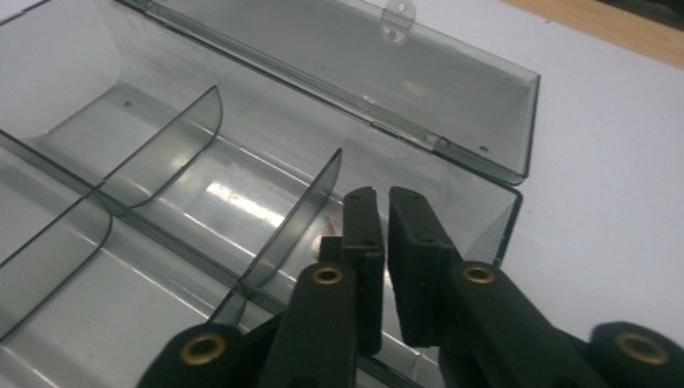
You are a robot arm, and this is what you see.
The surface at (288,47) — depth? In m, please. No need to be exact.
around 0.20 meters

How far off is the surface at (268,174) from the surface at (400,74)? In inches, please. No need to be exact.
around 4 inches

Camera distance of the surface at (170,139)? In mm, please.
around 135 millimeters

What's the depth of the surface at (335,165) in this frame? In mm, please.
around 135 millimeters

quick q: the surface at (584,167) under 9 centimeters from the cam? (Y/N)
N

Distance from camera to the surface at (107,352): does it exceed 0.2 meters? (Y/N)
N

